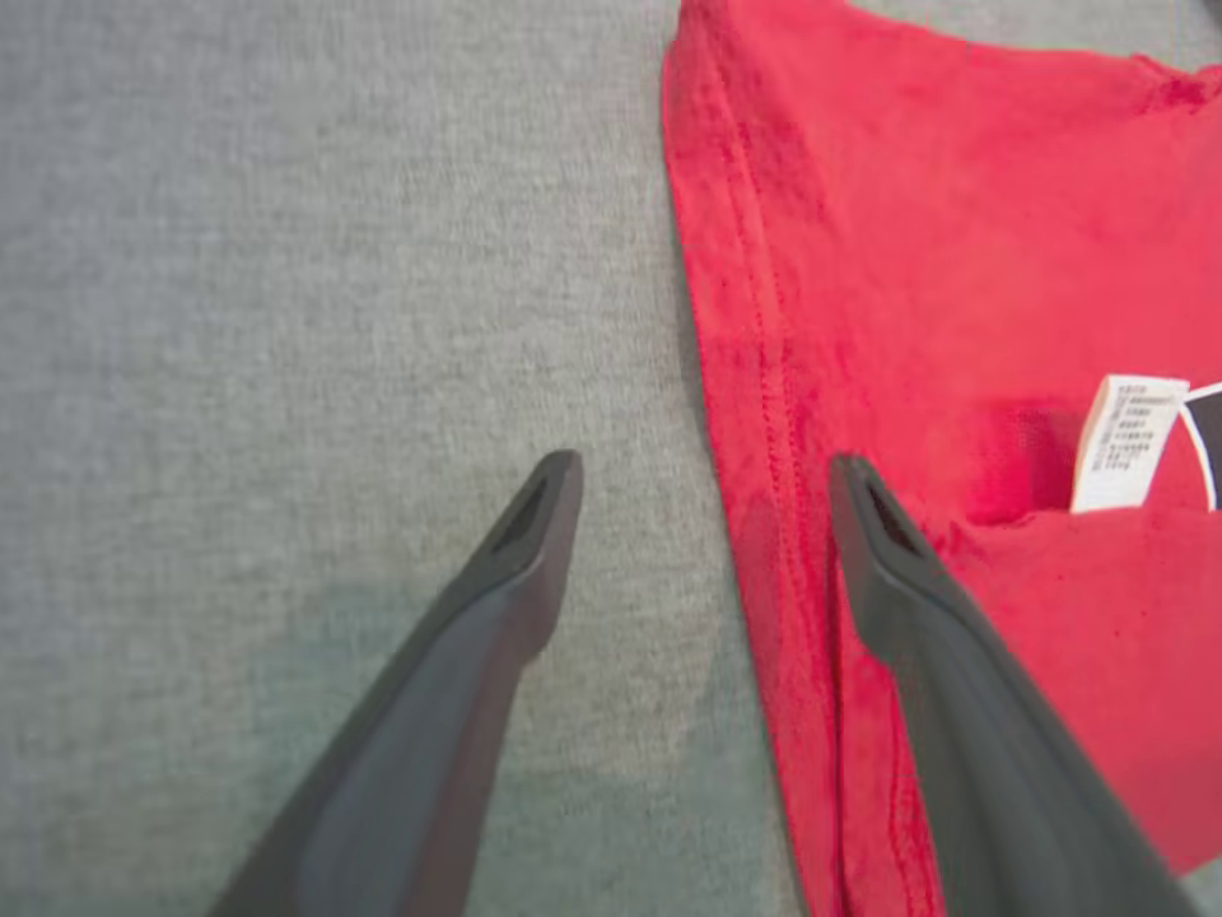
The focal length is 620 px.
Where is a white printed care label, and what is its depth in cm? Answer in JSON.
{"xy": [1136, 403], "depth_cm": 13.4}
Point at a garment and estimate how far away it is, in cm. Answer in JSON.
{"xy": [989, 224], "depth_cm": 17.2}
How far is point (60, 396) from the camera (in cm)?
9.9
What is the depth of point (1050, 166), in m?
0.183
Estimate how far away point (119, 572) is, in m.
0.097
